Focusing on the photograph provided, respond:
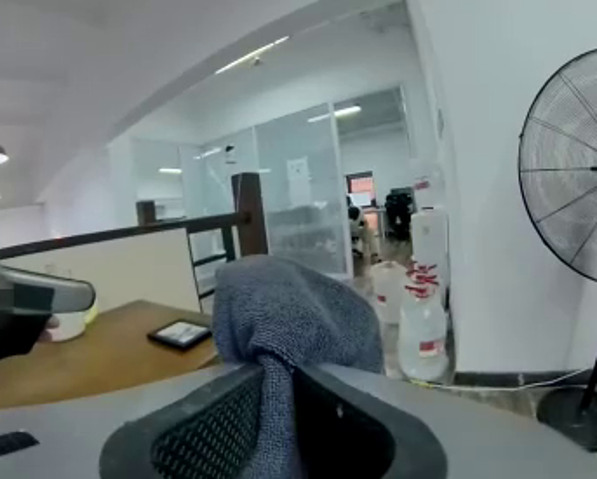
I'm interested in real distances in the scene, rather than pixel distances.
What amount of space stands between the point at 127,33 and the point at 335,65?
2.479 m

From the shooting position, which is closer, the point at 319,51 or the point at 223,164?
the point at 319,51

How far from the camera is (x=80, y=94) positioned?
2.570m

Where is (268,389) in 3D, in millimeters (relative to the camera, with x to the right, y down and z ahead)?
(-11, 60, 97)

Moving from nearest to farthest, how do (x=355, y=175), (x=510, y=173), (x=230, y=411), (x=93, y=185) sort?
(x=230, y=411) → (x=510, y=173) → (x=93, y=185) → (x=355, y=175)

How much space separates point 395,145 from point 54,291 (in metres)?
4.759

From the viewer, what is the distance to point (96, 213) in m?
3.258

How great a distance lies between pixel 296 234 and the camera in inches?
147.31

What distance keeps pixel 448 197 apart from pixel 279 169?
2440 mm

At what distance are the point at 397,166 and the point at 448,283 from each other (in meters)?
2.740

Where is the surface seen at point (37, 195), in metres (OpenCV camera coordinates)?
(-5.137, -0.854, 3.750)

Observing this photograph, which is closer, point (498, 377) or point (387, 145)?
point (498, 377)

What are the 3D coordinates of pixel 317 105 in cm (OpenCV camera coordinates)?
(27.0, -178.3, 325.6)

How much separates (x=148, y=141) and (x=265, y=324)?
176.97 inches

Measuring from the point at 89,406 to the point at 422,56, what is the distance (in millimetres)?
3178

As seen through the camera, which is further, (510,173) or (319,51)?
(319,51)

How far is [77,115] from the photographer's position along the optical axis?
269.7cm

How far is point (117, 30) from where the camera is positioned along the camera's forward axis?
6.664 ft

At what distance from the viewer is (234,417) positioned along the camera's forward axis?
0.079 metres

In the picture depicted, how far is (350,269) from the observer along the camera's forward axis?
3.446 meters

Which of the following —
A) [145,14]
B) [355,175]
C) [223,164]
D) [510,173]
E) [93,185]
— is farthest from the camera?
[355,175]

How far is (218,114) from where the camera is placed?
12.912 feet

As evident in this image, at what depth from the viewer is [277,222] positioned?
151.70 inches
